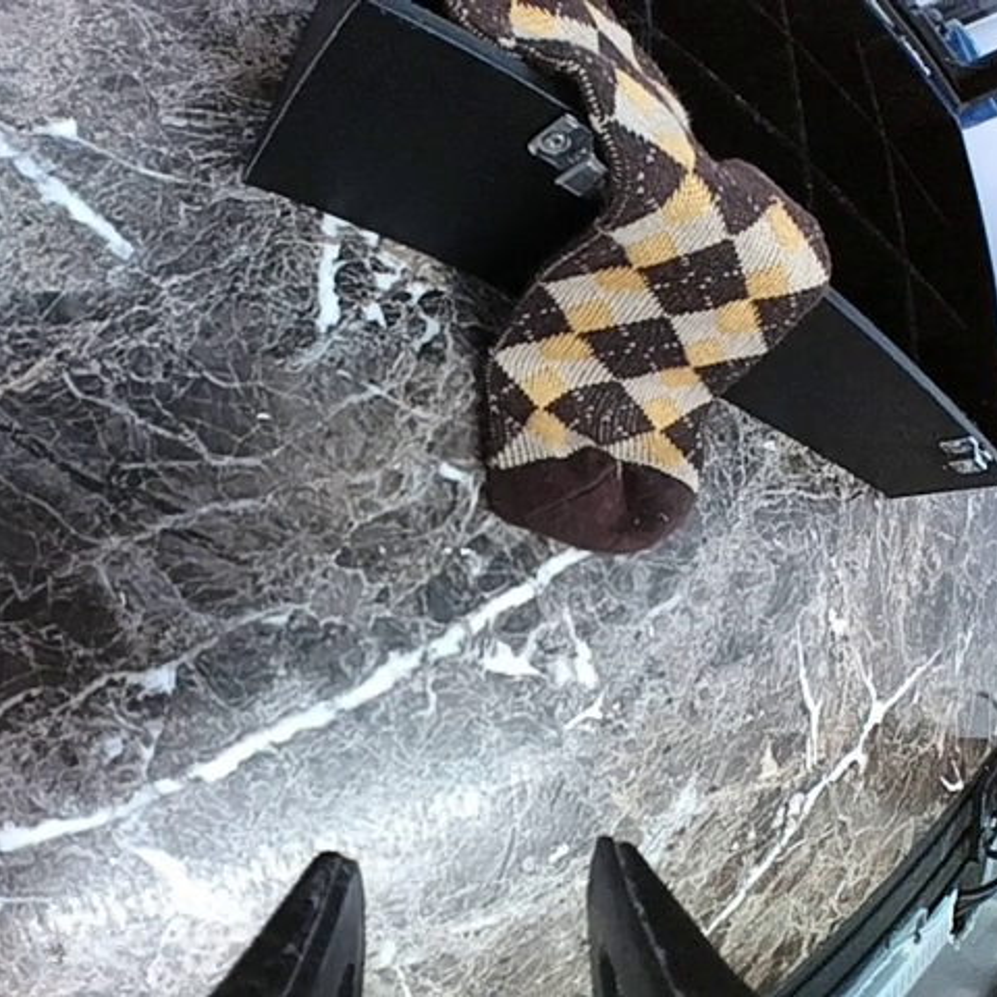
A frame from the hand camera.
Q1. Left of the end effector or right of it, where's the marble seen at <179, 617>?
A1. left

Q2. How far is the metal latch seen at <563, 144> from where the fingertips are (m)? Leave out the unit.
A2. 0.140

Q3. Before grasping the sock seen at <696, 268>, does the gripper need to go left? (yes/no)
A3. No

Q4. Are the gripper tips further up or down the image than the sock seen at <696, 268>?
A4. Down

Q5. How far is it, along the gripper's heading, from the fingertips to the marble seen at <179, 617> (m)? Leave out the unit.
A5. 0.067

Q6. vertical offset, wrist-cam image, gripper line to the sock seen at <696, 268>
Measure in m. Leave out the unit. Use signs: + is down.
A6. -0.073

